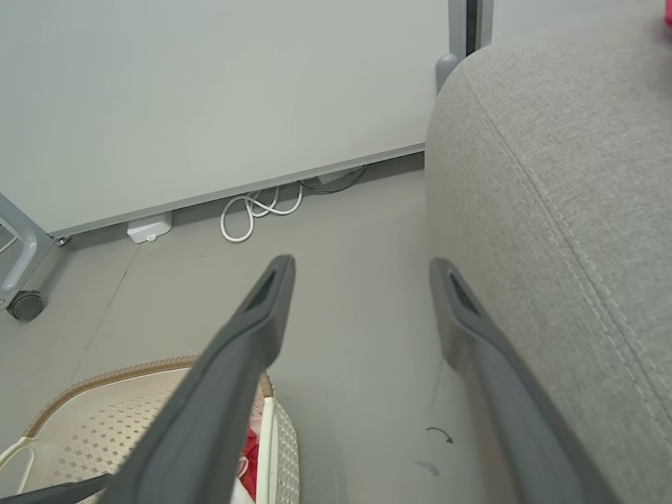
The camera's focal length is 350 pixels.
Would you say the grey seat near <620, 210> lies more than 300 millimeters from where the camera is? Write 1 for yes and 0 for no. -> 0
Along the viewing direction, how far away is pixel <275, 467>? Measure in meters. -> 0.301 meters.
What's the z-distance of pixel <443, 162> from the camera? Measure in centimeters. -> 31.3 centimeters.
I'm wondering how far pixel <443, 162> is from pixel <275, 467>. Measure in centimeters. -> 31.2 centimeters.
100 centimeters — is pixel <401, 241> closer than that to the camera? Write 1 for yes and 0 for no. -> 1
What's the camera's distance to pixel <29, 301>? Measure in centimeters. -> 74.9 centimeters.
